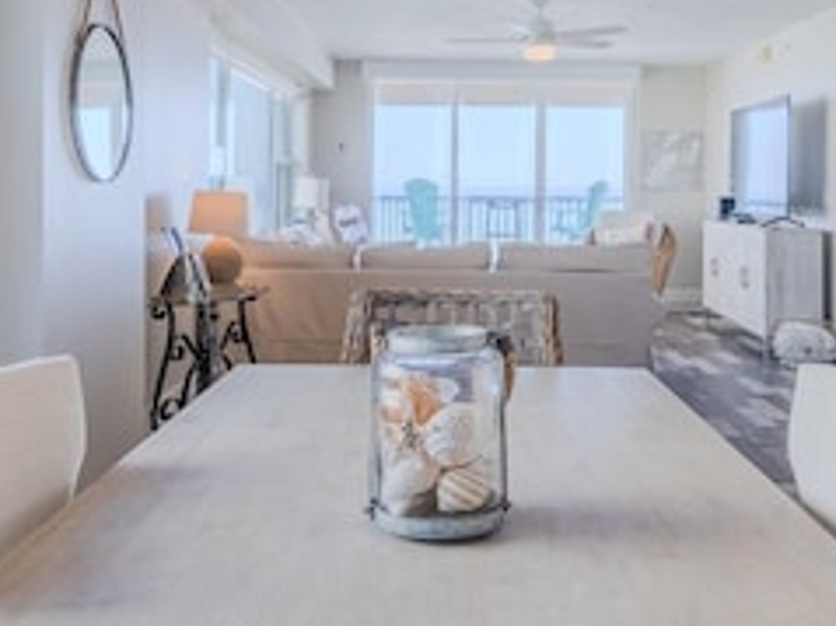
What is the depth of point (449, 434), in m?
1.16
